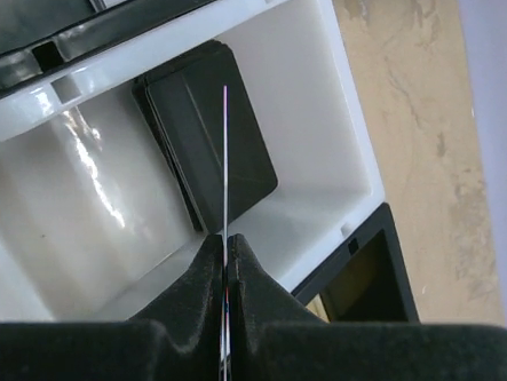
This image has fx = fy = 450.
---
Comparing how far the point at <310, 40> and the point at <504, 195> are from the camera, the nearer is the point at <310, 40>.
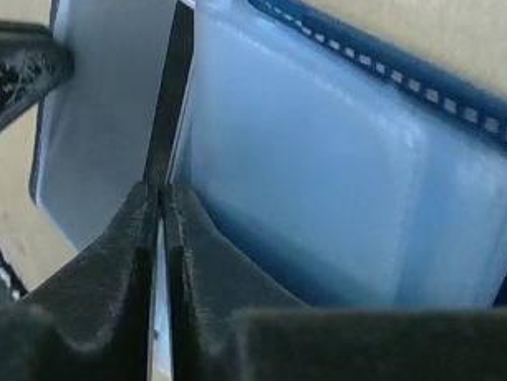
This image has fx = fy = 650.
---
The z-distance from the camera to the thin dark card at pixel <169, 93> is 143 mm.
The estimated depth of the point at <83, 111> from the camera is 171 mm.
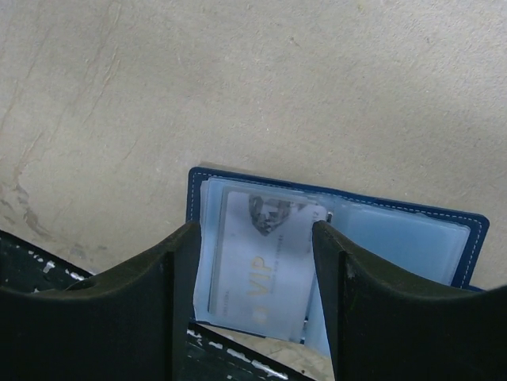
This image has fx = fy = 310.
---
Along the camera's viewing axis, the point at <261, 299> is 187 mm out.
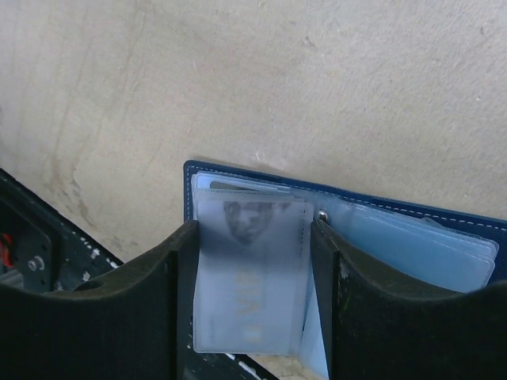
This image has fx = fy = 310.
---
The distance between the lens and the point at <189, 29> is 156 mm.
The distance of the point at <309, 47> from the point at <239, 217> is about 81 mm.
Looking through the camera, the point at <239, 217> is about 146 mm away.
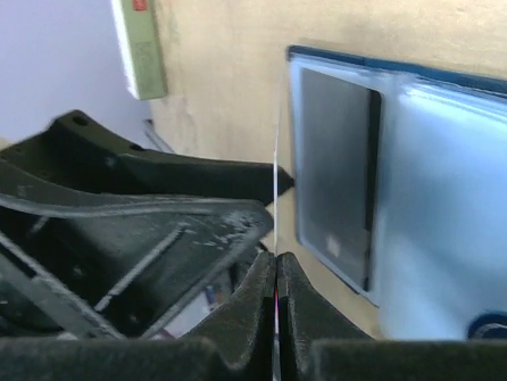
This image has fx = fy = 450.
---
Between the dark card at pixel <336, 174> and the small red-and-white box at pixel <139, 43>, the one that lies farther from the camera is the small red-and-white box.
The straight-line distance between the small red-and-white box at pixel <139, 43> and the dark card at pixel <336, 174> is 370 mm.
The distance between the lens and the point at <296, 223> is 244 mm.
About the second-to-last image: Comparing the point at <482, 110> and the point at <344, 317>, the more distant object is the point at <482, 110>.
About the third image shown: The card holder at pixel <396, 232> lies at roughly 160 mm from the camera.
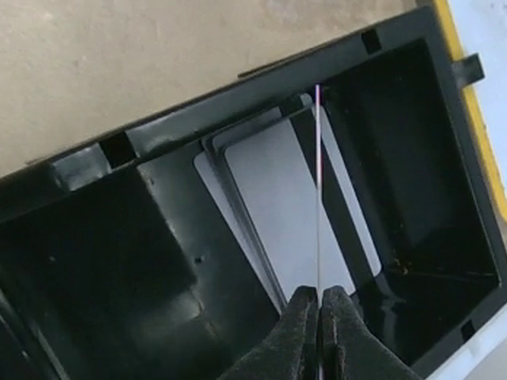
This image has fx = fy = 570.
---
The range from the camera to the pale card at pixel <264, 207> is 240 mm.
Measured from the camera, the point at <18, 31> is 208 mm away.
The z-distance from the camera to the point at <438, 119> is 207 mm.
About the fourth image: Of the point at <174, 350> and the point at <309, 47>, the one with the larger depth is the point at <309, 47>.
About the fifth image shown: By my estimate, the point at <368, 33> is 160 mm from the camera.
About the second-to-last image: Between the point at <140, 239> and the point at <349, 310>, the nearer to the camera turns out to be the point at <140, 239>.
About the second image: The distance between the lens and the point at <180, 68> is 138 mm.
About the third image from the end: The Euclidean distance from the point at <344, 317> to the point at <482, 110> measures 90 mm.
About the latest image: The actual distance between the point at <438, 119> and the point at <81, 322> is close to 150 mm.
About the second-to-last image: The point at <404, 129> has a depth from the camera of 139 mm.
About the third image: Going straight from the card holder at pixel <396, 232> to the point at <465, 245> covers 37 mm.
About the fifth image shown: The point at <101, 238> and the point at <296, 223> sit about 105 mm from each other.
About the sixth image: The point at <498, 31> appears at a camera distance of 278 mm.
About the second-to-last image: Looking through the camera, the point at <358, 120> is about 162 mm away.
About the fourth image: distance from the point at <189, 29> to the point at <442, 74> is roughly 119 mm
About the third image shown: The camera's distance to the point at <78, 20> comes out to 171 mm.
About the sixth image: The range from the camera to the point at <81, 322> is 211 mm.
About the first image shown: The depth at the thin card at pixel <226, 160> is 240 mm.
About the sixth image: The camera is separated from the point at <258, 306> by 247 mm.
